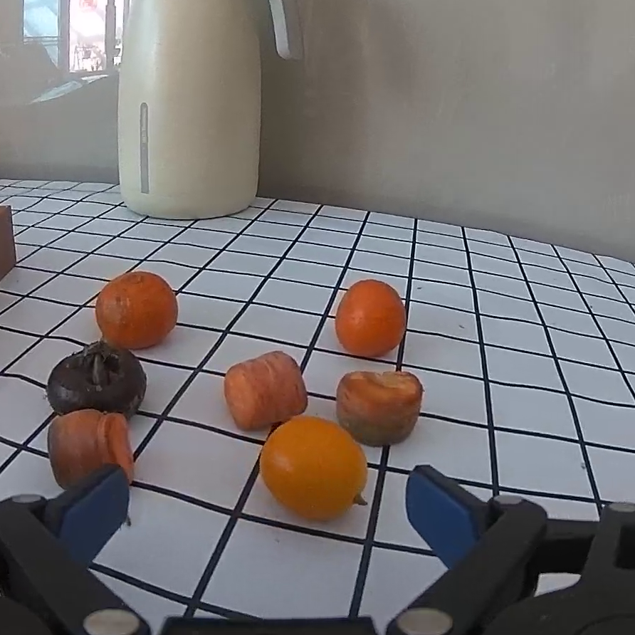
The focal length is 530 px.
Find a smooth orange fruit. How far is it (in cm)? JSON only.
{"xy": [312, 465], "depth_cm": 16.6}
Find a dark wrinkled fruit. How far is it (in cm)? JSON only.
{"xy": [102, 379], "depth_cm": 20.7}
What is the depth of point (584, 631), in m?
0.05
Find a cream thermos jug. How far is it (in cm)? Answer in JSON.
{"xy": [189, 54], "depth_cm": 39.1}
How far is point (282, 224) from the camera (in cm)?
46.3
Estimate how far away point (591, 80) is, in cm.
40.9
